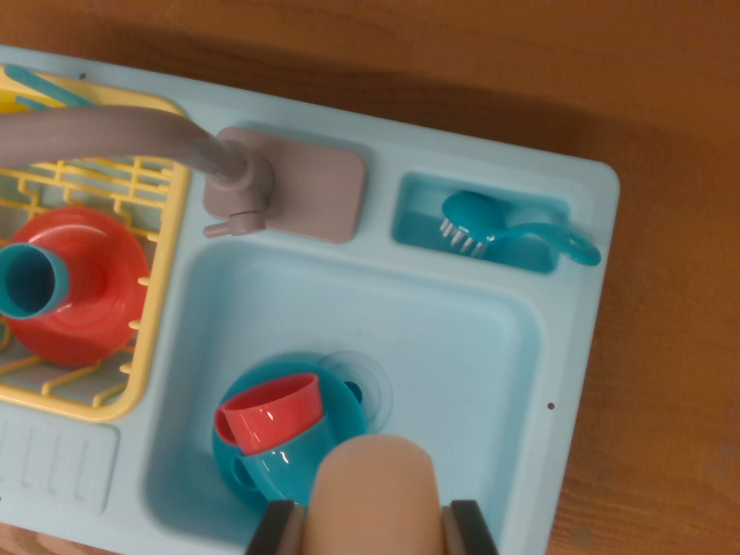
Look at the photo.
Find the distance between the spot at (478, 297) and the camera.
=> 43.8 cm
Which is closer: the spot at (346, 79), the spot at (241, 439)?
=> the spot at (241, 439)
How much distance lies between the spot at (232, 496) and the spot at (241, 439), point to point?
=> 6.7 cm
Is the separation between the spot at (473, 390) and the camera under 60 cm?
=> yes
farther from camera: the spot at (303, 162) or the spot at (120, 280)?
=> the spot at (120, 280)
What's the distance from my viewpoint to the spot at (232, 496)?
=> 45.3 cm
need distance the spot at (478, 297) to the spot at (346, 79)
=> 17.9 cm
